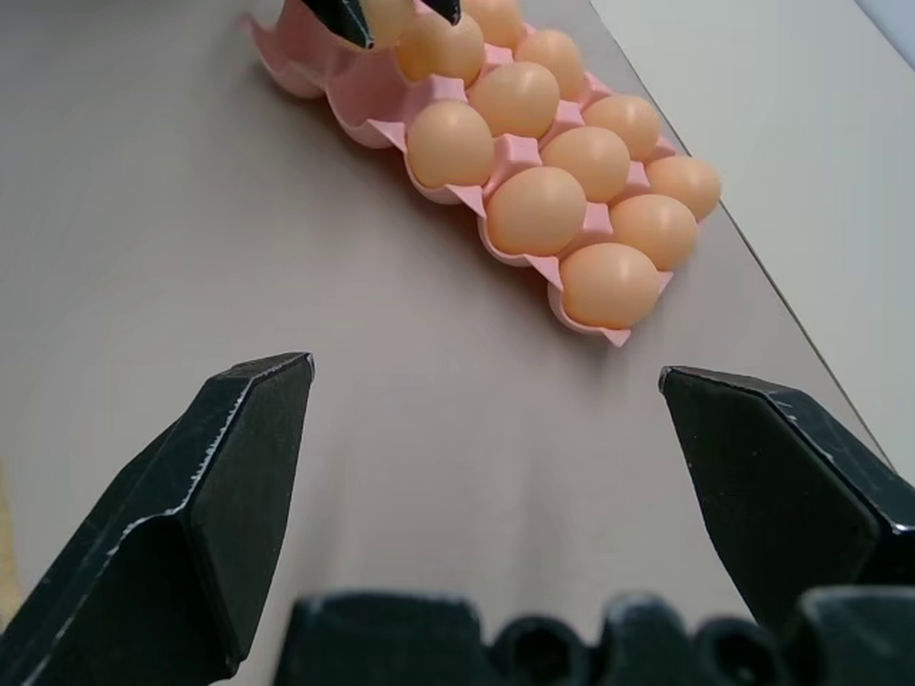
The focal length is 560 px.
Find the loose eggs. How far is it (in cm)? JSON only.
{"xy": [536, 209], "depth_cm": 23.9}
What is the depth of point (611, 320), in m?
0.242
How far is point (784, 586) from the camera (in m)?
0.070
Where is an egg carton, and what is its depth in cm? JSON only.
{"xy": [375, 132], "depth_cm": 24.5}
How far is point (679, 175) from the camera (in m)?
0.286
